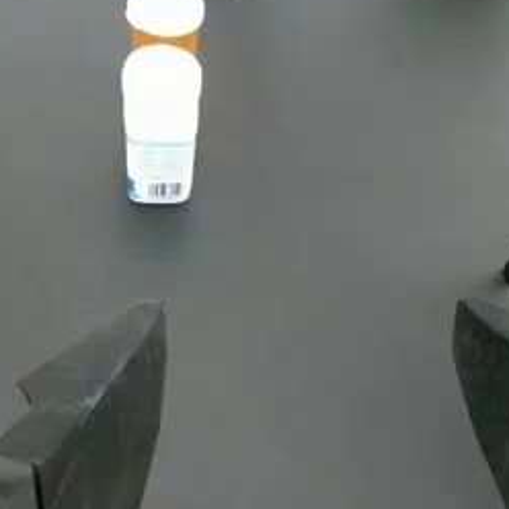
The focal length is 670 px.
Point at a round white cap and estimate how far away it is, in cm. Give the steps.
Pixel: (163, 70)
Endpoints: (122, 70), (202, 73)
Size in the image = sqrt((202 - 122)^2 + (73 - 70)^2) = 80 px
Actual size ≈ 4.1 cm
Distance from the camera = focal length * actual size / size in the image = 670 * 4.1 / 80 = 34.3 cm
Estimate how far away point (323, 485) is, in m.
0.313
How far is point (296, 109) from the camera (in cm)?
45.1
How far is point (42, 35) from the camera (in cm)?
46.2
